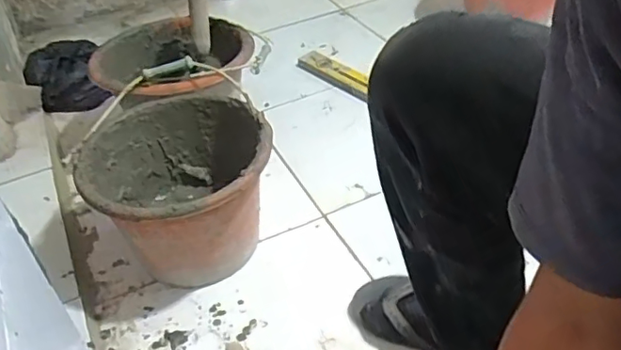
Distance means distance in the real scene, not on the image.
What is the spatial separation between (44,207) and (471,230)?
0.78 meters

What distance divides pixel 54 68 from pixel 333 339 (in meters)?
0.88

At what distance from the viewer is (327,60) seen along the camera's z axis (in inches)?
52.34

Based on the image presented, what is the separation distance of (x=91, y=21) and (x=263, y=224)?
100.5 cm

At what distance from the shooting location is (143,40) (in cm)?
114.2

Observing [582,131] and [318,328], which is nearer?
[582,131]

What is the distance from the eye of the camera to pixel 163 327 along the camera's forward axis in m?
0.80

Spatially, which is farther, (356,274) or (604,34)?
(356,274)

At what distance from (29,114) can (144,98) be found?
0.42 m

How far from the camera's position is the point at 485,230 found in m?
0.48

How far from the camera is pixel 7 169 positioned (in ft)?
3.54

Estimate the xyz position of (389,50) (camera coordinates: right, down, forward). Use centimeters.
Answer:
(5.9, -9.3, 43.1)

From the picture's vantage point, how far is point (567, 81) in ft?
0.92

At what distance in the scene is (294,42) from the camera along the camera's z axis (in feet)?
4.83

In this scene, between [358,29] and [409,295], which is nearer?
[409,295]

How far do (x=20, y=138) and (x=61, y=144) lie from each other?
0.255ft

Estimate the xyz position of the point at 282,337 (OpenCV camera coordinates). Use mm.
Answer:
(-37, 218, 771)

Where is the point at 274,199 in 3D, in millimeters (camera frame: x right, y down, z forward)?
(-60, 41, 949)

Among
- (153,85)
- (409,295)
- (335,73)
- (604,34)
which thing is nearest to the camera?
(604,34)

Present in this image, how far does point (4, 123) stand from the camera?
3.693 feet

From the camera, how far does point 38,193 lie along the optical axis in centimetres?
102.1

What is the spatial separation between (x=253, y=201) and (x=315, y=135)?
402mm

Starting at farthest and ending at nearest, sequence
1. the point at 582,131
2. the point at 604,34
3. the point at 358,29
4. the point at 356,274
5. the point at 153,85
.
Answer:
the point at 358,29, the point at 153,85, the point at 356,274, the point at 582,131, the point at 604,34
